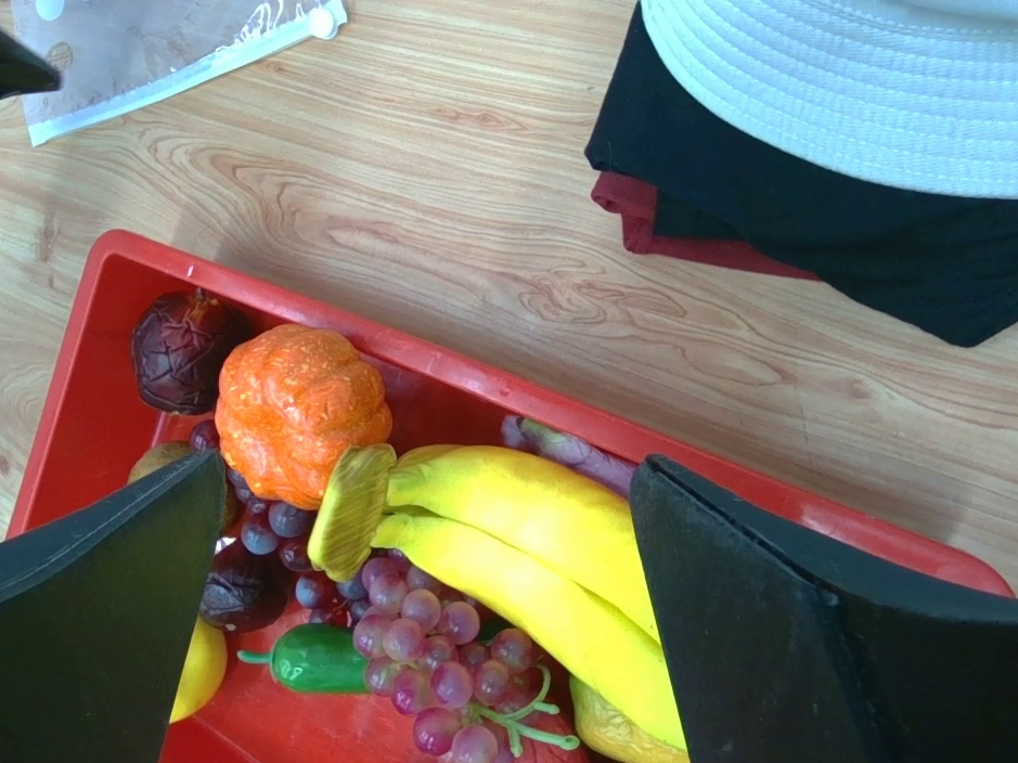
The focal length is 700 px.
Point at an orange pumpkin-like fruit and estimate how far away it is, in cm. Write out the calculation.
Position in the image: (300, 402)
Opposite edges: (234, 469), (355, 350)
Size in the image = √((355 - 234)² + (469 - 350)²) = 170 px
Real size ≈ 7.5 cm
Depth = focal length · real size / size in the image = 700 · 7.5 / 170 = 30.9 cm
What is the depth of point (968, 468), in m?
0.288
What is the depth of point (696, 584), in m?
0.112
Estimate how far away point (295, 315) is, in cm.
33.1
